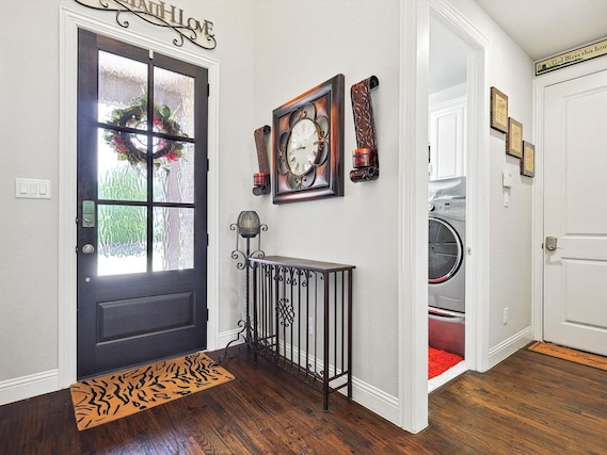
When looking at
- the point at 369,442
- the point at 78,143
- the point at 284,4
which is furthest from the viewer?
the point at 284,4

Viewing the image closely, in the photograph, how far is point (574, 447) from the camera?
1503 mm

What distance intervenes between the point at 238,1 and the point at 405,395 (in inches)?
125

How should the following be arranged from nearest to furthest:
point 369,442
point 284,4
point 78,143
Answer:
point 369,442, point 78,143, point 284,4

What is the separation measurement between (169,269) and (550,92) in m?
3.54

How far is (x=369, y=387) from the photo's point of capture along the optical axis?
72.6 inches

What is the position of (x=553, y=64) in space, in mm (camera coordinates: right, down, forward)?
(2188, -1430, 2852)

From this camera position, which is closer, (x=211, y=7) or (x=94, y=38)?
(x=94, y=38)

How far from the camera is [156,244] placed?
2413 mm

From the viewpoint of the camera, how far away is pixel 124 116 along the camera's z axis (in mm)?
2289

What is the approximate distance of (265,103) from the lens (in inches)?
108

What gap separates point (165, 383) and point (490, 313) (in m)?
2.29

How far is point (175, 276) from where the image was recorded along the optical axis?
249 centimetres

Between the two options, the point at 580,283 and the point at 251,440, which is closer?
the point at 251,440

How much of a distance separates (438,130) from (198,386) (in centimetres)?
321

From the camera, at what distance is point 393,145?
5.65ft

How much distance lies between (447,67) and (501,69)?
0.59 metres

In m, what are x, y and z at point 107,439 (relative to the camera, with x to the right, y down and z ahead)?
(-0.93, 1.00, 1.57)

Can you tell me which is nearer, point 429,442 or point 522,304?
point 429,442

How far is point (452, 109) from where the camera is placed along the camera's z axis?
3.35 meters

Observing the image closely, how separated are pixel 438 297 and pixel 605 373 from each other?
1169 mm

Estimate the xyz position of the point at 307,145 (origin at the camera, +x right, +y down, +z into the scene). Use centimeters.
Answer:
(3, -56, 224)

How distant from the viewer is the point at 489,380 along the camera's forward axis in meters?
2.17
